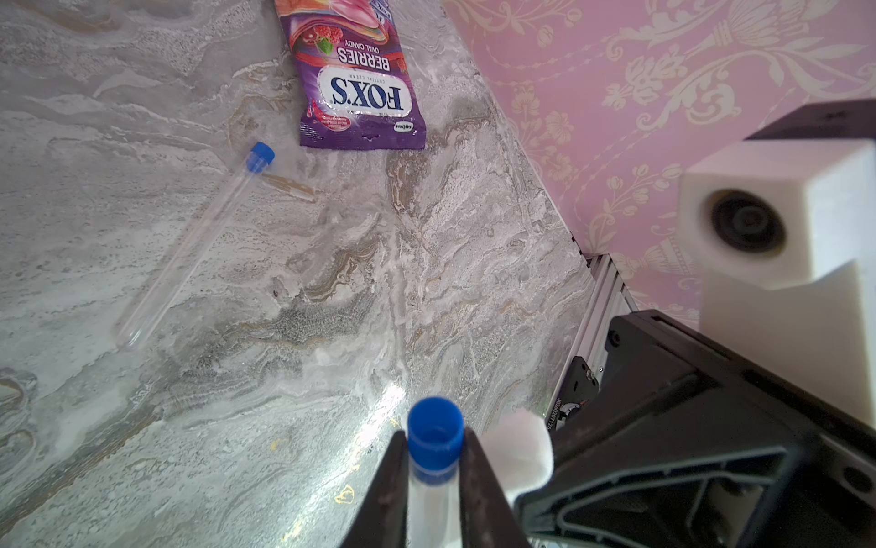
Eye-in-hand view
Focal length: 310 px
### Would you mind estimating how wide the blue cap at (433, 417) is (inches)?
0.6

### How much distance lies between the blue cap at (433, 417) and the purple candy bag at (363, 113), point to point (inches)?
10.8

